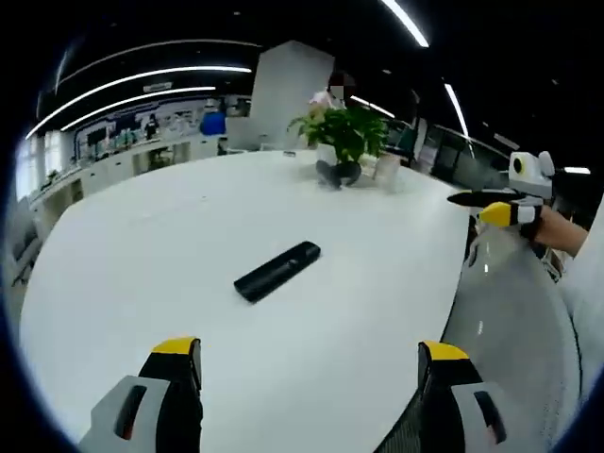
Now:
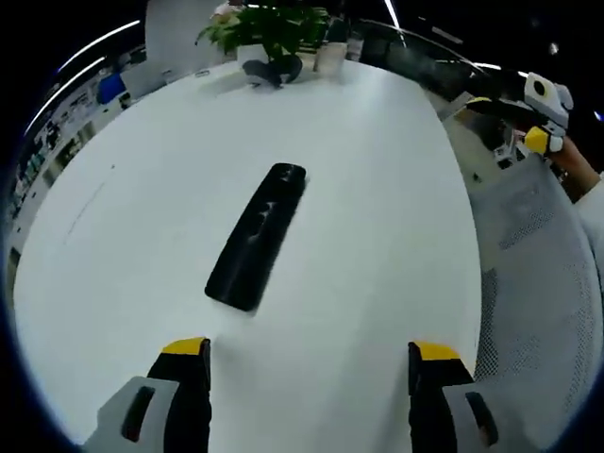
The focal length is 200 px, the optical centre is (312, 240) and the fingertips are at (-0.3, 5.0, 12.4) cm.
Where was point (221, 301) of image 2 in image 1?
[240, 293]
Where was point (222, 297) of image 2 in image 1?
[243, 291]
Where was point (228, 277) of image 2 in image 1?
[253, 282]
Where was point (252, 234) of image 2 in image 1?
[275, 268]
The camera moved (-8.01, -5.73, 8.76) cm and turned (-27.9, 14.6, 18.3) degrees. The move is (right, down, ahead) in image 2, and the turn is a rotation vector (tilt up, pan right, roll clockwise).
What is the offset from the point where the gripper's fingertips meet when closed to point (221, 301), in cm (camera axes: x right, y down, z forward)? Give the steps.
In image 1: (240, 293)
Lens distortion: large, but it has little effect on this depth
Without the rotation = (240, 293) rotated by (27.9, -14.6, -18.3) degrees = (187, 226)
Shift in y = 226 - 301 = -75 px
Pixels from centre = 226 - 240 = -14 px
Depth = (focal length * move down - pixels from centre * move ahead) / shift = (200 * (-5.73) - (-14) * 8.76) / (-75) = (-1146 - (-122.64)) / (-75) = -1023.36 / (-75) = 13.6 cm
Right of the camera ~ -6.9 cm
Down from the camera ~ 4.7 cm
From the fingertips = (right, down, depth) - fingertips = (-6.9, 4.7, 13.6) - (-0.3, 5.0, 12.4) = (-6.6, -0.3, 1.2) cm
Would closing now pinch that exact spot? no
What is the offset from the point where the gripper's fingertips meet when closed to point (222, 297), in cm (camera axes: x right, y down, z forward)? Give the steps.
In image 1: (243, 291)
Lens distortion: small
Without the rotation = (243, 291) rotated by (27.9, -14.6, -18.3) degrees = (189, 223)
Shift in y = 223 - 297 = -74 px
Pixels from centre = 223 - 240 = -17 px
Depth = (focal length * move down - pixels from centre * move ahead) / shift = (200 * (-5.73) - (-17) * 8.76) / (-74) = (-1146 - (-148.92)) / (-74) = -997.08 / (-74) = 13.5 cm
Right of the camera ~ -6.7 cm
Down from the camera ~ 4.3 cm
From the fingertips = (right, down, depth) - fingertips = (-6.7, 4.3, 13.5) - (-0.3, 5.0, 12.4) = (-6.4, -0.7, 1.1) cm
Would closing now pinch that exact spot? no
